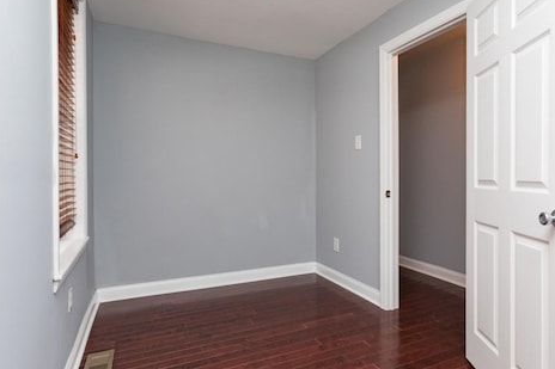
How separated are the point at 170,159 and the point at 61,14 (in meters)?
1.43

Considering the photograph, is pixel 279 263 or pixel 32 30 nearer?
pixel 32 30

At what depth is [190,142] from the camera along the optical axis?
3.43m

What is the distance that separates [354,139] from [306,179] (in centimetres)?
90

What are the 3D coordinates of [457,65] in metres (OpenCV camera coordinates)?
(1.78, -1.18, 3.31)

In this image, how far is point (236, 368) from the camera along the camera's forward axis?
78.9 inches

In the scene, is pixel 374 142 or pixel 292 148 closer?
pixel 374 142

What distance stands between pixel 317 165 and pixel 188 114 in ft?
4.67

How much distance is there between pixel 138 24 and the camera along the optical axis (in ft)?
10.3

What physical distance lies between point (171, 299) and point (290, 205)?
1.45m

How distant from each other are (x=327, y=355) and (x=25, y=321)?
1500mm

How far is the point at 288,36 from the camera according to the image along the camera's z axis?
3284 millimetres

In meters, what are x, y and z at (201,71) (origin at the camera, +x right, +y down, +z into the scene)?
(-0.71, -1.08, 3.46)

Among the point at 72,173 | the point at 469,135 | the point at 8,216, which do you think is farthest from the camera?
the point at 72,173

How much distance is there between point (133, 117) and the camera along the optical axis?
324 cm

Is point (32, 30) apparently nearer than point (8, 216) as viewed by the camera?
No

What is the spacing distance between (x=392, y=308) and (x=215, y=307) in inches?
56.4

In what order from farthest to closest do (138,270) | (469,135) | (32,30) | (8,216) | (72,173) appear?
(138,270), (72,173), (469,135), (32,30), (8,216)

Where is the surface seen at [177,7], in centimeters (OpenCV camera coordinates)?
(-75, -136, 280)

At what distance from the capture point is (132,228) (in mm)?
3237

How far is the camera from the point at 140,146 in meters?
3.26

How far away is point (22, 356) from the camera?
1.25 m

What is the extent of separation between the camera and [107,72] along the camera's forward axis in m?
3.16
